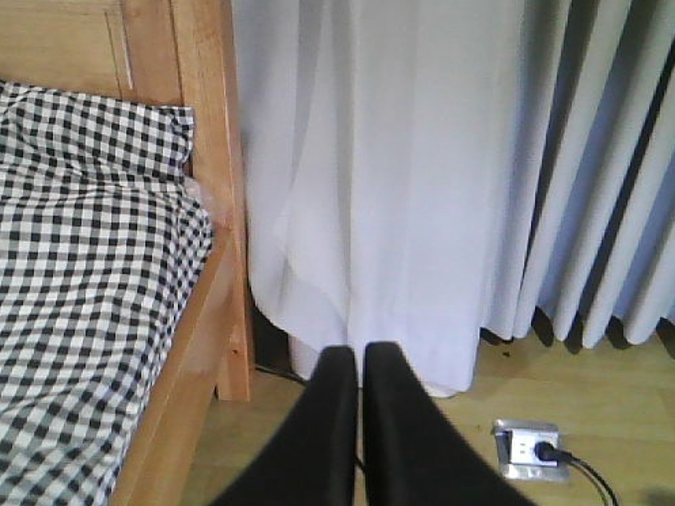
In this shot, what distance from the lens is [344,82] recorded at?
3.130 feet

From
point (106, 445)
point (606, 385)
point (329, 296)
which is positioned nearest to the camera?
point (106, 445)

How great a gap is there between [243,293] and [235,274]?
51mm

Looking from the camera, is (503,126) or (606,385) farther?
(606,385)

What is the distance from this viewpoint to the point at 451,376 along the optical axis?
1237 millimetres

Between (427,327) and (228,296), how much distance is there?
35.2 cm

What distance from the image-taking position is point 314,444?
0.086 m

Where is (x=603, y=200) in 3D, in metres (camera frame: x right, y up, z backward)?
(0.475, 0.094, -1.189)

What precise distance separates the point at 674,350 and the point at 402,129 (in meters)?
0.845

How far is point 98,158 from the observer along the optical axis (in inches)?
35.67

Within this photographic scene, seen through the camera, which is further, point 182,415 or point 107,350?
point 182,415

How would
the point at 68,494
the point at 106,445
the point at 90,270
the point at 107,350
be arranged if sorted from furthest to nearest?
the point at 90,270 → the point at 107,350 → the point at 106,445 → the point at 68,494

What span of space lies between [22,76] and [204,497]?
0.704m

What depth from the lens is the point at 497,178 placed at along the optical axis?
104.6 cm

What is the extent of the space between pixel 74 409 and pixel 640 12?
0.965 m

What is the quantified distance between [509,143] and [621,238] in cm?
33.4

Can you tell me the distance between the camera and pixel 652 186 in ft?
3.772

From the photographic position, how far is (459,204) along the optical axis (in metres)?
1.066

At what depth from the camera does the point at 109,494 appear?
643mm

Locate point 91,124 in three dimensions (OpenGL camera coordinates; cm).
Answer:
(-32.6, 17.2, -90.5)

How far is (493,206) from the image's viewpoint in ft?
3.502

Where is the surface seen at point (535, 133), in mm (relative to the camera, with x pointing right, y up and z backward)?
(330, 199, -1106)
